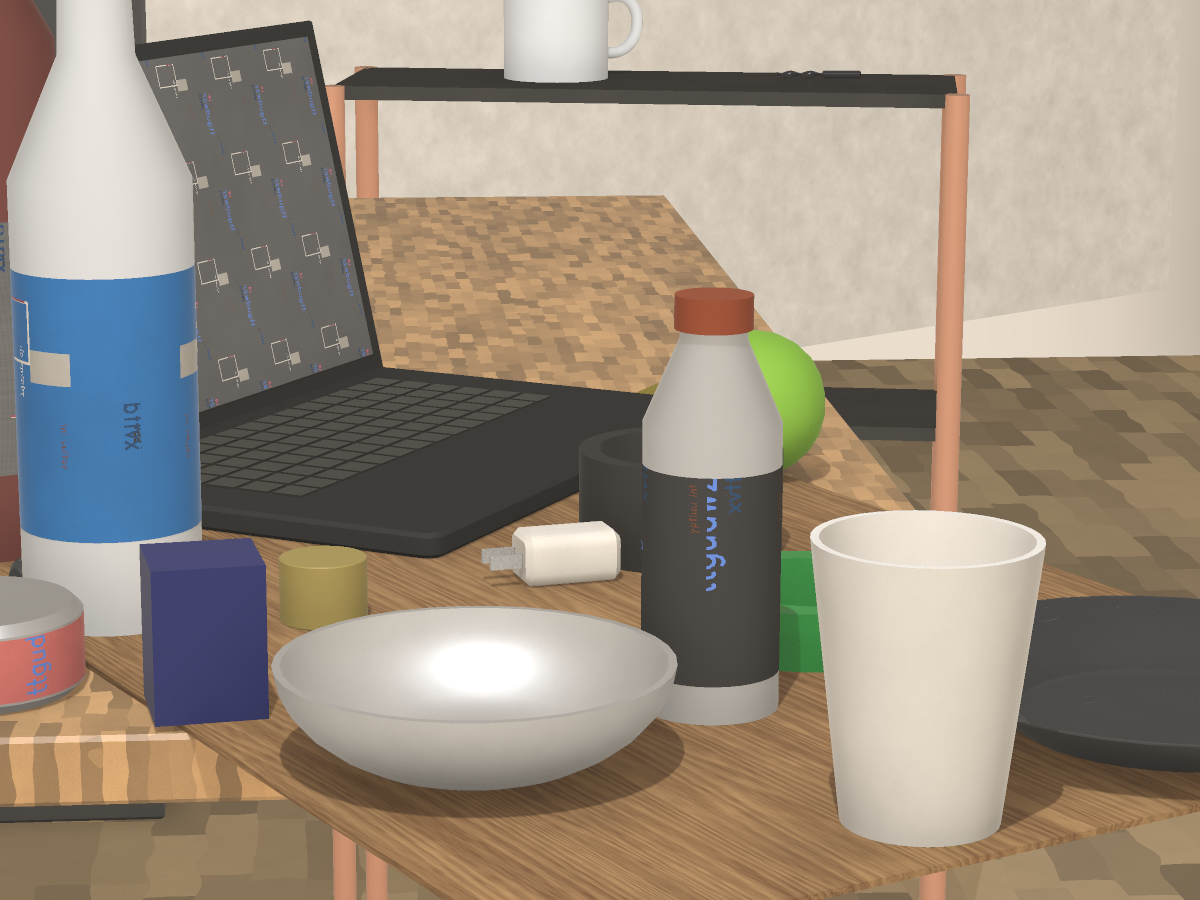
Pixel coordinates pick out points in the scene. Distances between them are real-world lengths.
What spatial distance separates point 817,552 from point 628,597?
1.033 feet

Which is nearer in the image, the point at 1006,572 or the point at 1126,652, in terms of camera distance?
the point at 1006,572

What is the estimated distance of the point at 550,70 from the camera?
8.585ft

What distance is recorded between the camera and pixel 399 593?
132.0 cm

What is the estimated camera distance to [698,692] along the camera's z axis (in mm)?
1138

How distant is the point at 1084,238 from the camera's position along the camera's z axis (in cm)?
657.4

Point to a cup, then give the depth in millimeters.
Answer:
(924,667), 991 millimeters

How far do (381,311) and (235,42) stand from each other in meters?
0.38

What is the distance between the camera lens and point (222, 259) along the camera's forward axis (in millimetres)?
1624

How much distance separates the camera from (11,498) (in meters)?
1.36

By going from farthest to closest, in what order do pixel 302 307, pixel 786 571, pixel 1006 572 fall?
pixel 302 307 → pixel 786 571 → pixel 1006 572

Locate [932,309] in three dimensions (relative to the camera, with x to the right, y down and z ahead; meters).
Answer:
(0.695, -0.294, 6.309)

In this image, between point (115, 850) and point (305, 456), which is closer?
point (305, 456)

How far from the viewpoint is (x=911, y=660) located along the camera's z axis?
991mm

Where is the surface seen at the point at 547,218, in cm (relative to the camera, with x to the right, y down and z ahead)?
(-4.2, -18.7, 243.2)

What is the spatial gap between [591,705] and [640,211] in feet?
4.52

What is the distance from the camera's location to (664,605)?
1137mm

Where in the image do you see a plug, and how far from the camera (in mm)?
(559, 553), 1327 mm

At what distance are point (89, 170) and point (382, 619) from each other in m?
0.23
